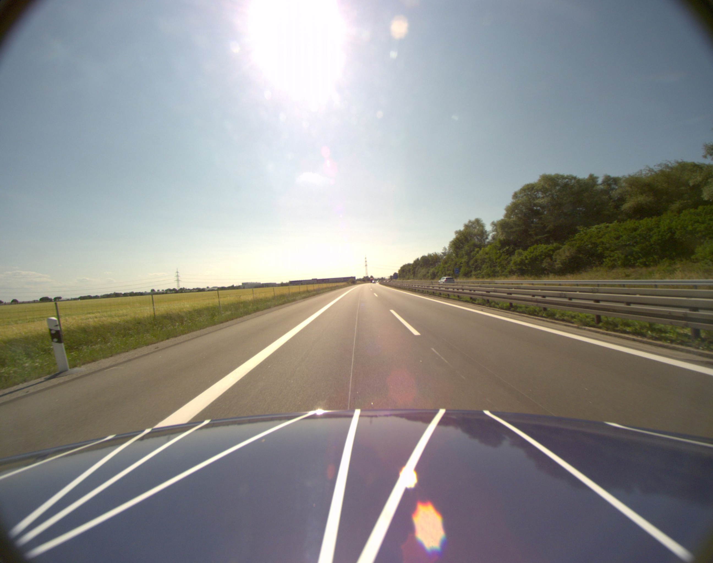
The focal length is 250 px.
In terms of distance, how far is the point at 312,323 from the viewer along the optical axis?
1015cm

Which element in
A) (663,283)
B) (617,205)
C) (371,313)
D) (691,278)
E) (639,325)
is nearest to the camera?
(639,325)

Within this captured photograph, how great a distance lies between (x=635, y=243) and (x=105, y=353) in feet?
127

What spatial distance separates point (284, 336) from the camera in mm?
7827

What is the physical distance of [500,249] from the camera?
4870 centimetres

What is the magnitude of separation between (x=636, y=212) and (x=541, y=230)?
17.8 metres

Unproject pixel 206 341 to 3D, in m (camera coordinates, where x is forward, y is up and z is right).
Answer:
(7.48, -1.72, -4.53)

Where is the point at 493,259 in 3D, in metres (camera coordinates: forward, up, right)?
(49.27, 4.94, 26.61)

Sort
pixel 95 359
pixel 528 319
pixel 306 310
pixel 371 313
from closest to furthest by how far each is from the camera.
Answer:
pixel 95 359, pixel 528 319, pixel 371 313, pixel 306 310

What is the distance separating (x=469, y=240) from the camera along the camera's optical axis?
231 ft

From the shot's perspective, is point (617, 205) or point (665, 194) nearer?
point (665, 194)

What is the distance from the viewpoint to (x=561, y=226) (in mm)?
36467

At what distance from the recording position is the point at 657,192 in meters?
39.5

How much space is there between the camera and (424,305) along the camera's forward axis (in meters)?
15.0

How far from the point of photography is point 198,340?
7.68 metres

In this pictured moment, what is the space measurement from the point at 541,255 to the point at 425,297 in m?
24.5

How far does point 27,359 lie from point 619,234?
139 ft

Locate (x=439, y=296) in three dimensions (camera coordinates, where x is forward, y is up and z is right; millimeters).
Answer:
(20505, -995, 6685)

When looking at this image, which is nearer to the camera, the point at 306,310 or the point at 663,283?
the point at 306,310

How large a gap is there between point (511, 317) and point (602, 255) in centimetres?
2880

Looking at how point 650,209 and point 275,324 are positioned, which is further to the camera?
point 650,209

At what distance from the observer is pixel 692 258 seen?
2030 cm

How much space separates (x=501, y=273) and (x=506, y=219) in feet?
33.0
